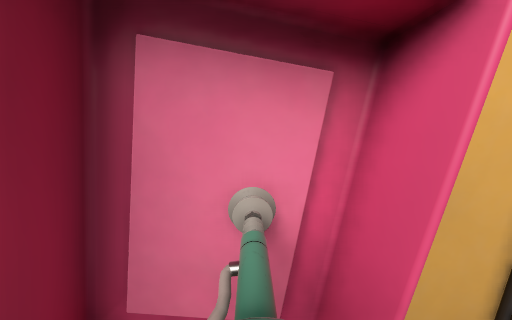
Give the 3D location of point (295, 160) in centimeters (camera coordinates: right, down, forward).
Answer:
(3.6, 0.0, 16.6)

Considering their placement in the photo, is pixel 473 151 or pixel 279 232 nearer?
pixel 279 232

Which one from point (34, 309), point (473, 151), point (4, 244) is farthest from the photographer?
point (473, 151)

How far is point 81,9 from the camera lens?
0.14m

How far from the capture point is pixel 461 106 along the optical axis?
9.7cm

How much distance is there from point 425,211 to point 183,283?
20.9 cm

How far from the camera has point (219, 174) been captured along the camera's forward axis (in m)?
0.17

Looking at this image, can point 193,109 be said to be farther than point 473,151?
No

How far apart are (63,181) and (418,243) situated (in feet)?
0.83

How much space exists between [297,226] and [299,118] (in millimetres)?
102

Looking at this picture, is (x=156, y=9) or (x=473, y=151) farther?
(x=473, y=151)

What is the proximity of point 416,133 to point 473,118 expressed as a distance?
28 mm

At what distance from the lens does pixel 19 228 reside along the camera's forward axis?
0.394 feet

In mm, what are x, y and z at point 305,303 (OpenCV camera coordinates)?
(57, 164, 211)

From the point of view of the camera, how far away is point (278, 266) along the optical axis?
186 millimetres

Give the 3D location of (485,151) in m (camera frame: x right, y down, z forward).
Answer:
(0.415, -0.015, 0.333)

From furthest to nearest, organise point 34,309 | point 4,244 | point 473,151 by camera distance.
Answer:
1. point 473,151
2. point 34,309
3. point 4,244

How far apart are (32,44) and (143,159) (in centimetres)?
9.3

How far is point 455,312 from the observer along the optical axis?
1.317 ft

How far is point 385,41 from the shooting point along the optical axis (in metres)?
0.16

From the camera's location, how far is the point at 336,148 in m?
0.18

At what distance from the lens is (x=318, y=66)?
6.39 inches

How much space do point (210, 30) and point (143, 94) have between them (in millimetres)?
76
